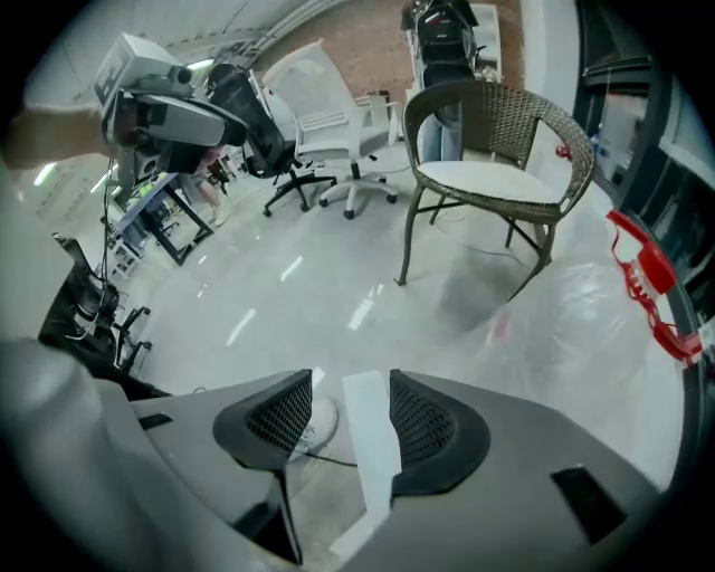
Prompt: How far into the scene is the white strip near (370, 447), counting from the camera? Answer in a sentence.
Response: Its depth is about 38.3 cm.

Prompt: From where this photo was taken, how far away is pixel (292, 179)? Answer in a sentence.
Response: The depth is 120.5 cm.

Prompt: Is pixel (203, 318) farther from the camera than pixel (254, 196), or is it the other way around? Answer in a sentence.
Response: Pixel (254, 196) lies farther out.

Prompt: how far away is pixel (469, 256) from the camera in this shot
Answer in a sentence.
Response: Pixel (469, 256) sits about 68.4 cm away.

